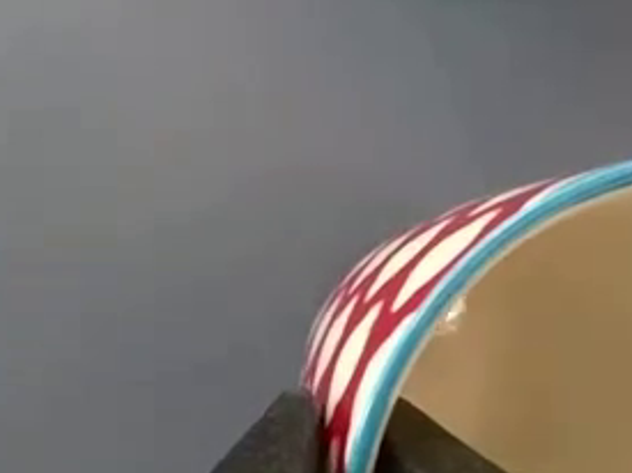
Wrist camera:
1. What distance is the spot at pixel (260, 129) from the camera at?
Roughly 189 mm.
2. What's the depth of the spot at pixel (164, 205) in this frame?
Roughly 179 mm.
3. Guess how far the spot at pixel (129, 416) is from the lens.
Roughly 171 mm.
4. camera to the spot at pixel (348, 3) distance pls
Roughly 200 mm.
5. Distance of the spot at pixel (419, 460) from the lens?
Roughly 80 mm.
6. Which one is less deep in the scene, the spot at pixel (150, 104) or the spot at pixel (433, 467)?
The spot at pixel (433, 467).
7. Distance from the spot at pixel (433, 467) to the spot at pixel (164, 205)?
Roughly 117 mm.
